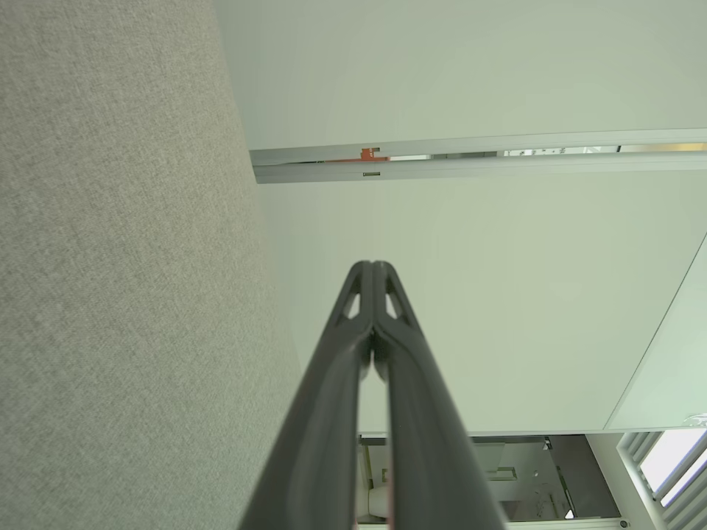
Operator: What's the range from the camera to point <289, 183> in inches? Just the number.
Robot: 29.6
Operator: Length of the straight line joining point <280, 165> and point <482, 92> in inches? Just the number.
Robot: 16.1
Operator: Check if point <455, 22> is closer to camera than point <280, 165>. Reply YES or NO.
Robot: YES
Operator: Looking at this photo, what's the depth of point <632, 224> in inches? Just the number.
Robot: 29.6
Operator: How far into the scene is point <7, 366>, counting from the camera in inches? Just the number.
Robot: 5.4
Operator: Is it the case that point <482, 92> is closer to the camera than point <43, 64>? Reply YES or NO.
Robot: NO
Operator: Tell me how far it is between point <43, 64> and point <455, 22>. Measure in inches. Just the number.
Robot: 23.8
